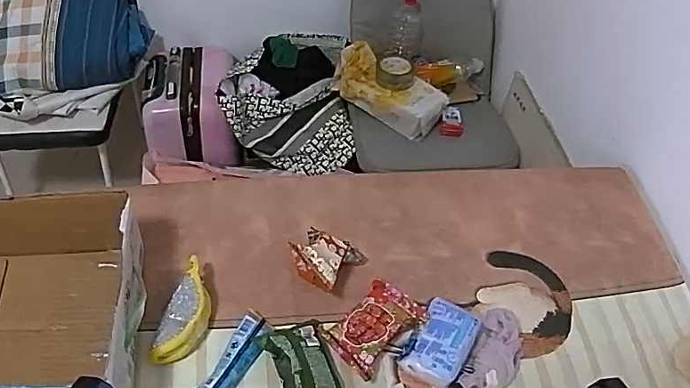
### If the robot clears objects from right to left in the image, which does it pick first, the green packet near (310,377) or the blue tissue pack?
[A] the green packet [B] the blue tissue pack
B

### For someone opposite the camera, to bring the green packet near (310,377) closer to the yellow banana-shaped pouch, should I say move it to your right or left?
[A] right [B] left
A

### Suppose I rotate this shot 90° counterclockwise to make it portrait. Will the yellow banana-shaped pouch sit lower or higher in the frame than the blue tissue pack?
[A] lower [B] higher
A

### Is a small leftward camera yaw a good way to centre the empty cardboard box near (6,305)?
[A] no [B] yes
B

